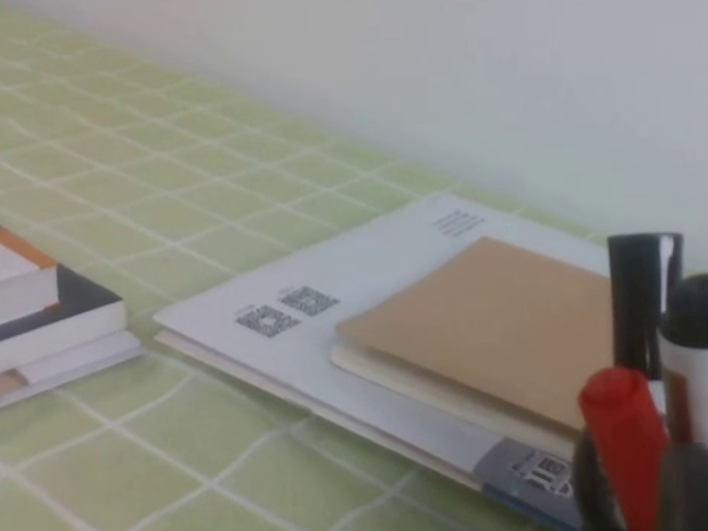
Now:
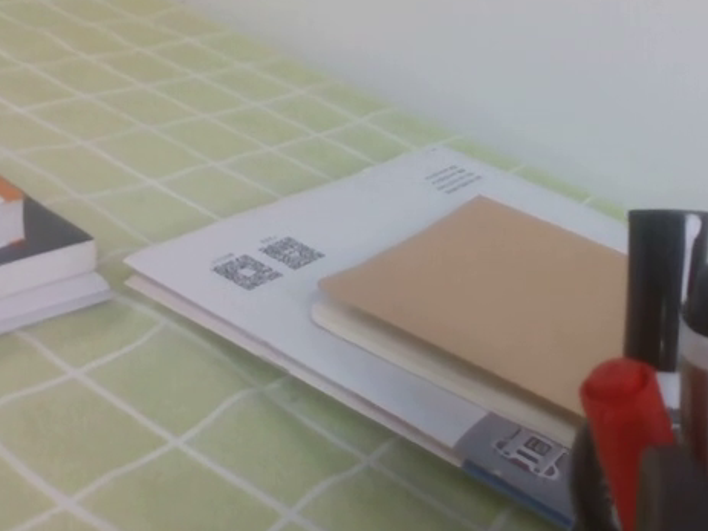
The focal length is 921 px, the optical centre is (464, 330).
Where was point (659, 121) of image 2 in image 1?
[652, 156]
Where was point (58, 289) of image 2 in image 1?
[93, 348]
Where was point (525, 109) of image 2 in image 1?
[523, 152]
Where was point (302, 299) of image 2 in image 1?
[321, 343]
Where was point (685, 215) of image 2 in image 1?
[659, 236]
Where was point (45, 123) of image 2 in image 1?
[69, 195]
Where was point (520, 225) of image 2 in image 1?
[524, 262]
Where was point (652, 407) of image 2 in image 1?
[644, 410]
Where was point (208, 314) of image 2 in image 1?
[234, 362]
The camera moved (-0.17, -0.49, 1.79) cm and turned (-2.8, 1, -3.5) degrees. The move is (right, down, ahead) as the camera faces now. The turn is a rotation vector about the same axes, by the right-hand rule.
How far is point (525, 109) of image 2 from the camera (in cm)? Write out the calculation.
Same point in image 1: (523, 152)
Lens distortion: small
Corrected for the turn = (523, 152) rotated by (2.8, -1, 3.5) degrees = (520, 109)
Parallax in x = 520 - 525 = -5 px, too small to triangulate
Depth ≈ 55.7 cm
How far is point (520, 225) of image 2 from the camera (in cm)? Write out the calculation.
Same point in image 1: (524, 262)
Lens distortion: small
Corrected for the turn = (524, 262) rotated by (2.8, -1, 3.5) degrees = (514, 220)
Parallax in x = 514 - 520 = -6 px, too small to triangulate
Depth ≈ 41.4 cm
